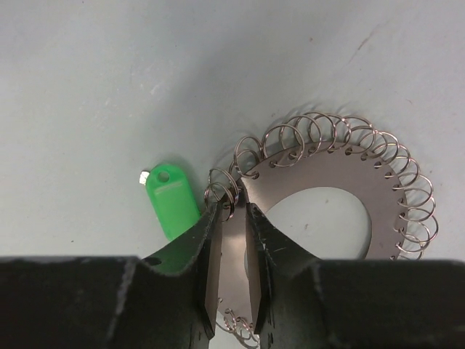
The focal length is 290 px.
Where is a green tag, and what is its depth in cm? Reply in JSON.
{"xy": [167, 185], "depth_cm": 14.8}
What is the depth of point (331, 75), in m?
0.15
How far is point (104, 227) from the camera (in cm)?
15.8
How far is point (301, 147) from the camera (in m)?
0.16
